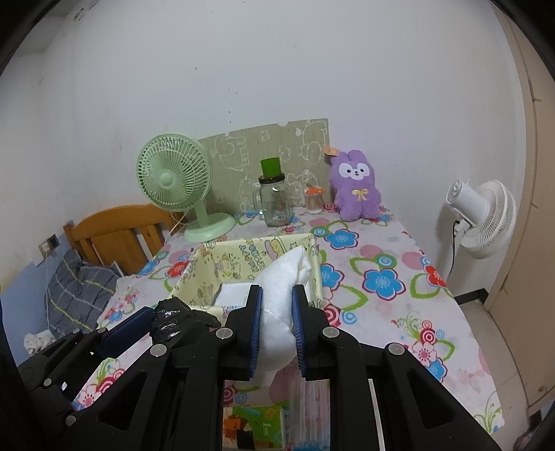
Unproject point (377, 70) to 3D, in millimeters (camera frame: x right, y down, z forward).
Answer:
(317, -524, 459)

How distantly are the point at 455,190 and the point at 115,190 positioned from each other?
1312mm

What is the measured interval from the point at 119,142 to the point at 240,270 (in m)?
0.768

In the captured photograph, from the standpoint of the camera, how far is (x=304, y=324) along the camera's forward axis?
0.276ft

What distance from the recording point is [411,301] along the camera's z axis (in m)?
0.287

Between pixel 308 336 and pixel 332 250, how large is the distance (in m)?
0.397

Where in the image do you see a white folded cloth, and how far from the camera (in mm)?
(283, 281), 120 mm

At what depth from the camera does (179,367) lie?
0.200 ft

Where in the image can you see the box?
(312, 274)

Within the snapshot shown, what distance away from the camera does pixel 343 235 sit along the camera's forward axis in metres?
0.505

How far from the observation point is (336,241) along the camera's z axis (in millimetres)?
486

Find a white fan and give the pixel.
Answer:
(482, 215)

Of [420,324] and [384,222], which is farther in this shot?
[384,222]

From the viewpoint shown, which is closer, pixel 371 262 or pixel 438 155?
pixel 371 262

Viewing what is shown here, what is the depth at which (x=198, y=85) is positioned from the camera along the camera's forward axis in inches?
20.97

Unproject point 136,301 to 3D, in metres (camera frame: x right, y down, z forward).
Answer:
(-0.312, 0.144, 0.389)

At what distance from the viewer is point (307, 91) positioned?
53.0 centimetres

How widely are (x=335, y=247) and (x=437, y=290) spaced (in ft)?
0.804

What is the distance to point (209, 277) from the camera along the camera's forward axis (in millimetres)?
357

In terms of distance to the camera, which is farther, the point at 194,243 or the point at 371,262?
the point at 194,243
